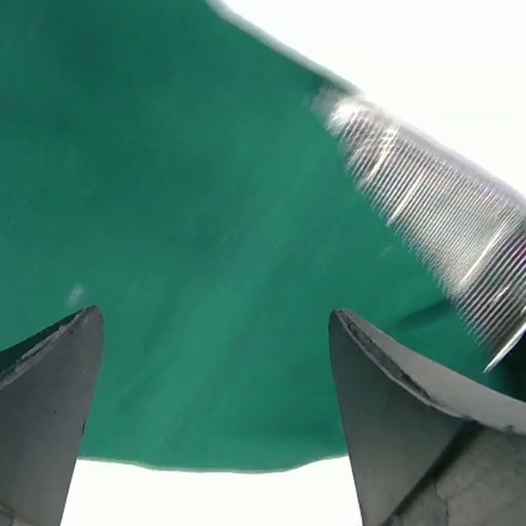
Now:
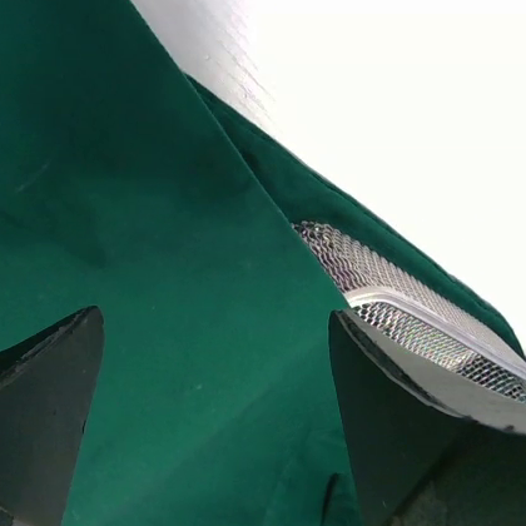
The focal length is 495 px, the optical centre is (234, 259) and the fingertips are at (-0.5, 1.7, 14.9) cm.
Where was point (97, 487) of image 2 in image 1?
[167, 367]
